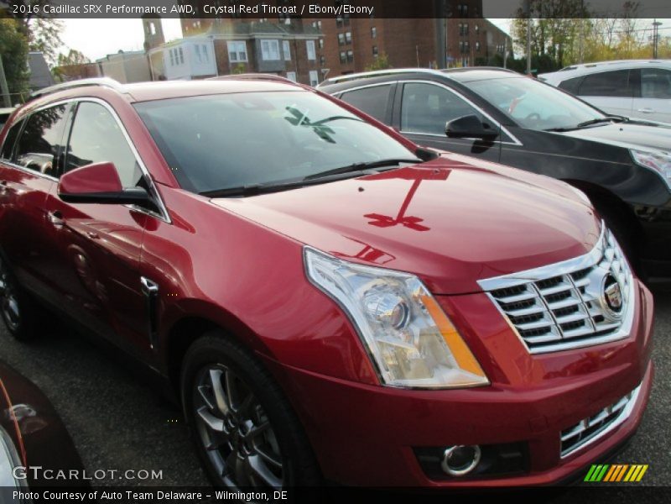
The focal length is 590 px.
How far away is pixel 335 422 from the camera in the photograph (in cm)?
175

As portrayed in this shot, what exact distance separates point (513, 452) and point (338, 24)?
7735 centimetres

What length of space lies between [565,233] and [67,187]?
202 centimetres

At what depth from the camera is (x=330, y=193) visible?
2.45 meters

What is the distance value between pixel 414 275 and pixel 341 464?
0.61 m

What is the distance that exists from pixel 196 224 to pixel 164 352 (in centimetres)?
55

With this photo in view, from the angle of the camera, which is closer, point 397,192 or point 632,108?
point 397,192

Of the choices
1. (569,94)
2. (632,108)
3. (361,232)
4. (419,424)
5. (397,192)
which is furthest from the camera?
(632,108)

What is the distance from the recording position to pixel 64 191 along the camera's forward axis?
8.44 ft

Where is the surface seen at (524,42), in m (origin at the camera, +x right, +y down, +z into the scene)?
(16.66, -18.44, 52.38)

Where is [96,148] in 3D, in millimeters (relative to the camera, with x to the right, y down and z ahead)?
(-1225, -530, 3041)

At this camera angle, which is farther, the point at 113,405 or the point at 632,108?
the point at 632,108

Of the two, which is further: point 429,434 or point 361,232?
point 361,232

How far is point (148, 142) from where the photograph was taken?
264cm

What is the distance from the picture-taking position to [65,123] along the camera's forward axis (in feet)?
11.1

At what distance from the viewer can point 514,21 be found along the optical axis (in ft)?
174

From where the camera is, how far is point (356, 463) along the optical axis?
1.76 metres

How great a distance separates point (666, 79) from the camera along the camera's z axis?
9148 millimetres

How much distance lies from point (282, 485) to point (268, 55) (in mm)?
69502

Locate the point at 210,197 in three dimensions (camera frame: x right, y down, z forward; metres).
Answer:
(-0.50, -0.22, 2.39)

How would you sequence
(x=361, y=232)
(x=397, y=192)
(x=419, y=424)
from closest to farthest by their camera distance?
(x=419, y=424), (x=361, y=232), (x=397, y=192)

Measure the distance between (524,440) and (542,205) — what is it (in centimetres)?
103

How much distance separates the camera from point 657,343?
3.51 m
